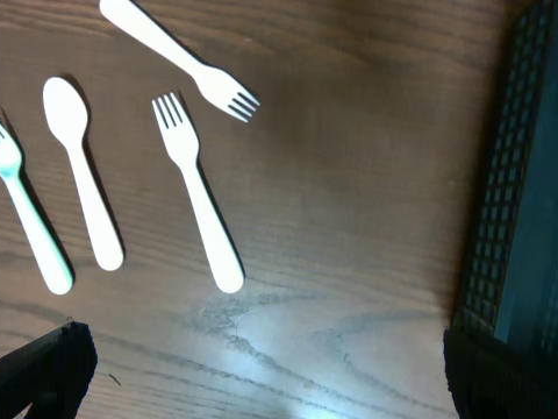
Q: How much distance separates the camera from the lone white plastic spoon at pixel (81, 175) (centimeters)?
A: Seen from the camera, the lone white plastic spoon at pixel (81, 175) lies at a depth of 30.3 cm.
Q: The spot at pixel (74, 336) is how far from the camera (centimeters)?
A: The distance from the camera to the spot at pixel (74, 336) is 8.7 cm.
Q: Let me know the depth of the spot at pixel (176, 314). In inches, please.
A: The spot at pixel (176, 314) appears at a camera distance of 11.9 in.
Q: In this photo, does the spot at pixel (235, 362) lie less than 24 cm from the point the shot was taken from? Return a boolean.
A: False
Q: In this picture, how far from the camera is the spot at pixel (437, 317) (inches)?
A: Relative to the camera, the spot at pixel (437, 317) sits at a depth of 11.5 in.
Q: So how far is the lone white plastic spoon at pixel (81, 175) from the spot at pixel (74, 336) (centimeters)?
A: From the lone white plastic spoon at pixel (81, 175) to the spot at pixel (74, 336) it is 25.1 cm.
